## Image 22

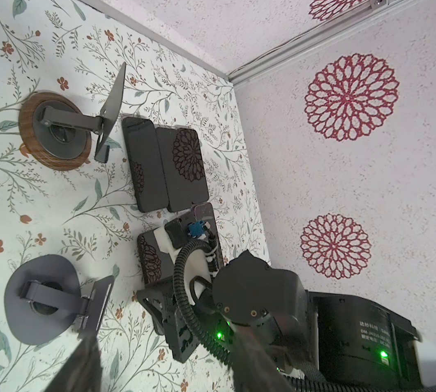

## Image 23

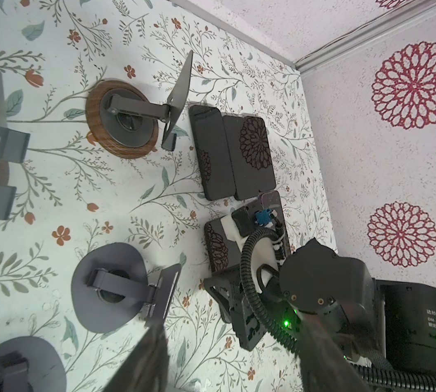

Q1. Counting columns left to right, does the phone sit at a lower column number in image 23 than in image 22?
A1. no

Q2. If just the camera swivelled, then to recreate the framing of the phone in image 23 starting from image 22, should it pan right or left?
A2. left

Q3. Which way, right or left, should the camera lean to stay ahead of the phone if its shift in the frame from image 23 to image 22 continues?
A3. left

